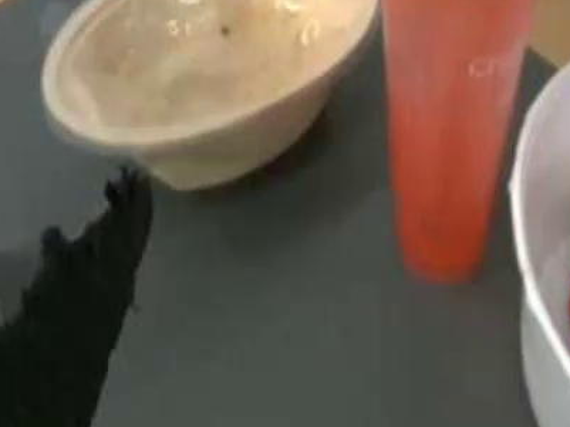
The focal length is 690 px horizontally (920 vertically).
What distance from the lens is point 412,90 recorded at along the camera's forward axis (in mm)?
333

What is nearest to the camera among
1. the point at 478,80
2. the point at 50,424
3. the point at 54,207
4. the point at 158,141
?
the point at 50,424

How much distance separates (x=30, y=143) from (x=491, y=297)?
323 mm

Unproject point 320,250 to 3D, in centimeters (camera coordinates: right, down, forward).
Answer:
(2.4, 1.7, 43.5)

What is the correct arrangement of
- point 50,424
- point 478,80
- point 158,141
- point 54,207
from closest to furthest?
point 50,424, point 478,80, point 158,141, point 54,207

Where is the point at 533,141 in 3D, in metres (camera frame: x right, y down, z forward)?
(0.130, -0.028, 0.344)

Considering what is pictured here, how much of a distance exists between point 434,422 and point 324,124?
0.189m

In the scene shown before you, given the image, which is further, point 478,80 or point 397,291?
point 397,291

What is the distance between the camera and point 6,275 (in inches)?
3.77

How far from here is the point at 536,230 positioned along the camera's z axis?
36.7 centimetres

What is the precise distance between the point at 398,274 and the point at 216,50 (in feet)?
0.602

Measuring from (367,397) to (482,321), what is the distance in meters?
0.077

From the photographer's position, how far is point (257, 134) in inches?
16.57

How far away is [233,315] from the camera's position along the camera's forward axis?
0.415 m

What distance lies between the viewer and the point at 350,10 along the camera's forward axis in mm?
463

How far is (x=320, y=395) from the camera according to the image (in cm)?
38.2

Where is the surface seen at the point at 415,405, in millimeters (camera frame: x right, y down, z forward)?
(72, 79, 372)

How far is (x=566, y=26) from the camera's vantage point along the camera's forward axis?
1.757 feet

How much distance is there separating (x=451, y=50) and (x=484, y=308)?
14.2cm

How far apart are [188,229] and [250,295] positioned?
59 millimetres

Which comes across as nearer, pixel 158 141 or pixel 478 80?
pixel 478 80

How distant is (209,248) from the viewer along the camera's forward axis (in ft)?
1.454

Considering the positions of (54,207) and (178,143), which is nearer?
(178,143)
